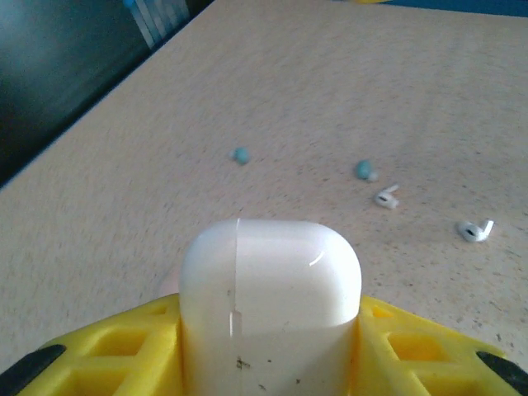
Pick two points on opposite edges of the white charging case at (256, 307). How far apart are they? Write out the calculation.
True span ≈ 4.0 cm
Opposite edges: (181, 307), (358, 307)
Span in the image = 358 − 181 = 177 px
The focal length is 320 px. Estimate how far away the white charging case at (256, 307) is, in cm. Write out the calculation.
Depth = focal length × true span / span in the image = 320 × 4.0 / 177 = 7.2 cm
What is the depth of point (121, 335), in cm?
6.7
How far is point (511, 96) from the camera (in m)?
0.388
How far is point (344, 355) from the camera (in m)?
0.071
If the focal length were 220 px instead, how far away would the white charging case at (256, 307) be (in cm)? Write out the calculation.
Depth = focal length × true span / span in the image = 220 × 4.0 / 177 = 5.0 cm
